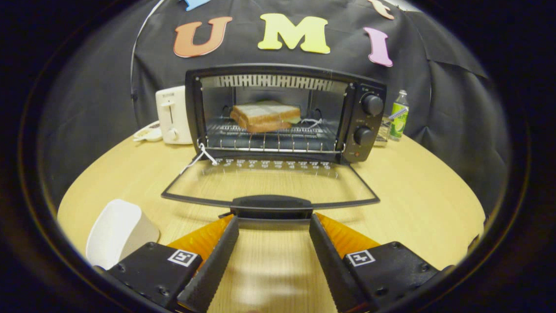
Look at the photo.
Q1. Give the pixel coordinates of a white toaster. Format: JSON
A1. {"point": [172, 116]}

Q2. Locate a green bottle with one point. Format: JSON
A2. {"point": [399, 114]}

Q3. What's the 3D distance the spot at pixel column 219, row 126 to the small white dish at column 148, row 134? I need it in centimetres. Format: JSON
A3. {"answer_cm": 27.4}

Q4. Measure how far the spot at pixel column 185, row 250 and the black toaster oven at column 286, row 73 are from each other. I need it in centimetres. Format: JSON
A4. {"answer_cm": 24.6}

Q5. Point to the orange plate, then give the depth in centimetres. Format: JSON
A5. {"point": null, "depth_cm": null}

